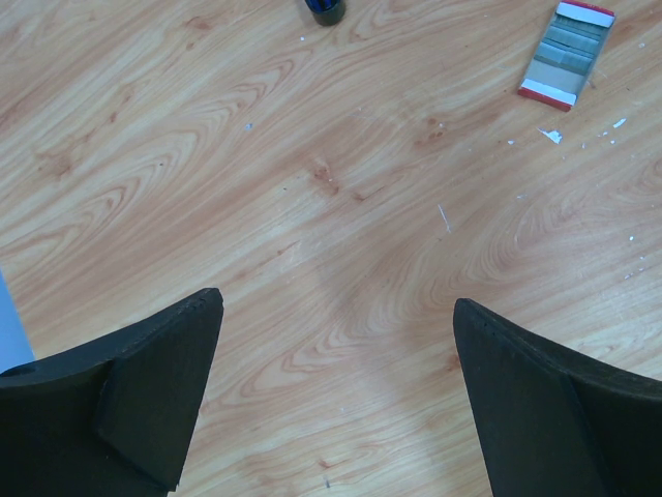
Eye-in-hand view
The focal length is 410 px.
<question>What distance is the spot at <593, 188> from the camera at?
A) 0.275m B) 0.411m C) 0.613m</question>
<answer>A)</answer>
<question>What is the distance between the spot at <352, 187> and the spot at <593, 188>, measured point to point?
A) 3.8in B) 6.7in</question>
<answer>B)</answer>
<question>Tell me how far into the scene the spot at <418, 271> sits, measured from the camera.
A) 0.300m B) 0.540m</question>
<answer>A)</answer>
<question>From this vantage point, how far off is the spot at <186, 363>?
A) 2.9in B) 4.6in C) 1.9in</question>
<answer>B)</answer>
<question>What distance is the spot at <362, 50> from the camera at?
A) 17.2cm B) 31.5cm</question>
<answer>B)</answer>
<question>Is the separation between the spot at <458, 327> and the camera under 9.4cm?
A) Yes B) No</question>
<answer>B)</answer>
